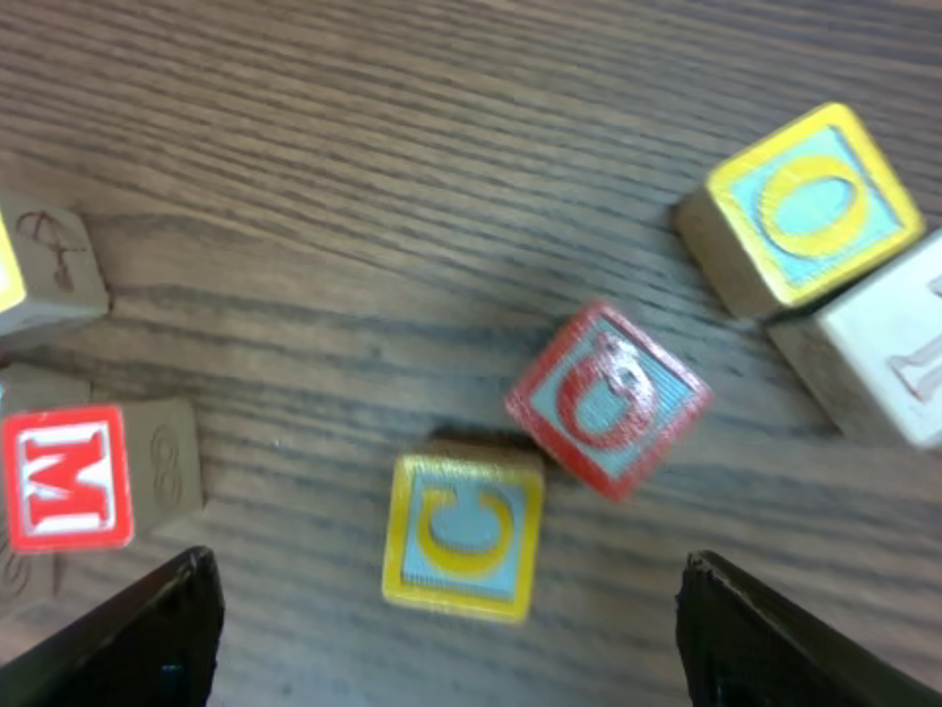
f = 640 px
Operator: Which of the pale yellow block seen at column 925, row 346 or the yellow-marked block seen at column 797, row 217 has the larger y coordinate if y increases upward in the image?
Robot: The yellow-marked block
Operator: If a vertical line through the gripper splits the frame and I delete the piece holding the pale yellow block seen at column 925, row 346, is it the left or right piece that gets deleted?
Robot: Right
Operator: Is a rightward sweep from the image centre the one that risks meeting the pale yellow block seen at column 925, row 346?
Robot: Yes
